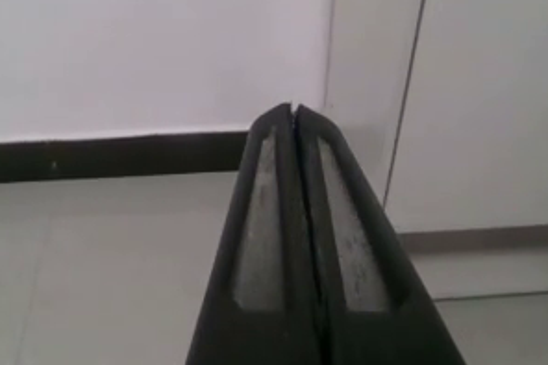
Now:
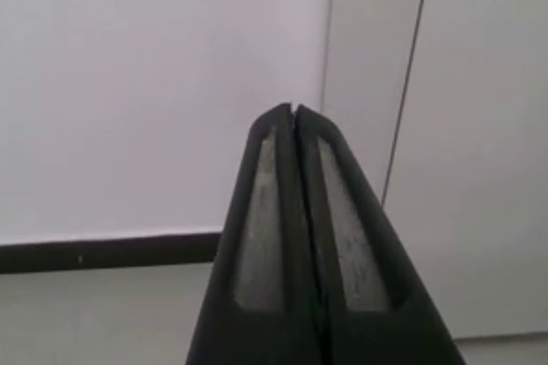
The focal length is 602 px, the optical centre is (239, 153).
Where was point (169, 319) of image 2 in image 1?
[157, 230]
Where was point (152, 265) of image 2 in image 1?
[138, 175]
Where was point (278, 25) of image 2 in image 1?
out of view
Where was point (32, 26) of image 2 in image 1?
out of view
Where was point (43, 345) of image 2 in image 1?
[8, 258]
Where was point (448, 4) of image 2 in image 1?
out of view
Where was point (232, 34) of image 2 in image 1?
out of view
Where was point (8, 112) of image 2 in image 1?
out of view
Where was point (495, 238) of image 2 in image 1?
out of view
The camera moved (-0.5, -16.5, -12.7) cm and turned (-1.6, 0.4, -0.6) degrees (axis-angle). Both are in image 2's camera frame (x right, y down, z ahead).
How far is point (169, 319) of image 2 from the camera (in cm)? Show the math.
Same point in image 1: (157, 230)
Lens distortion: small
Corrected for the turn = (157, 230) rotated by (1.6, -0.4, 0.6) degrees = (152, 212)
Parallax in y = 212 - 319 = -107 px
Pixels from centre = 212 - 153 = 59 px
Depth = (focal length × move down - pixels from centre × move ahead) / parallax = (602 × (-16.5) - 59 × (-12.7)) / (-107) = (-9933 - (-749.3)) / (-107) = -9183.7 / (-107) = 85.8 cm
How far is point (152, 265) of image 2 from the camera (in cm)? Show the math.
Same point in image 1: (138, 175)
Lens distortion: small
Corrected for the turn = (138, 175) rotated by (1.6, -0.4, 0.6) degrees = (134, 157)
Parallax in y = 157 - 265 = -108 px
Pixels from centre = 157 - 153 = 4 px
Depth = (focal length × move down - pixels from centre × move ahead) / parallax = (602 × (-16.5) - 4 × (-12.7)) / (-108) = (-9933 - (-50.8)) / (-108) = -9882.2 / (-108) = 91.5 cm
